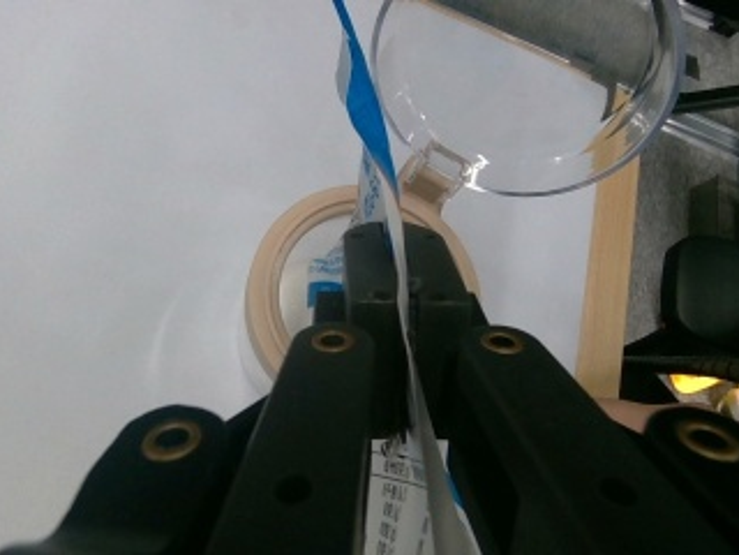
The z-distance from the camera to the spot at pixel (707, 433) is 63 mm.
Of the spot at pixel (63, 84) and the spot at pixel (502, 505), the one with the larger depth is the spot at pixel (63, 84).
The photo places the spot at pixel (578, 176) at a depth of 150 mm.
The camera sees the spot at pixel (723, 442) at a depth of 62 mm.
The spot at pixel (723, 442) and the spot at pixel (502, 505) sit about 28 mm from each other.
The range from the camera to the spot at pixel (169, 354) is 229 mm.
The spot at pixel (26, 308) lies at roughly 218 mm from the camera.
A straight line from the spot at pixel (26, 308) to the spot at pixel (169, 354) would be 65 mm long.
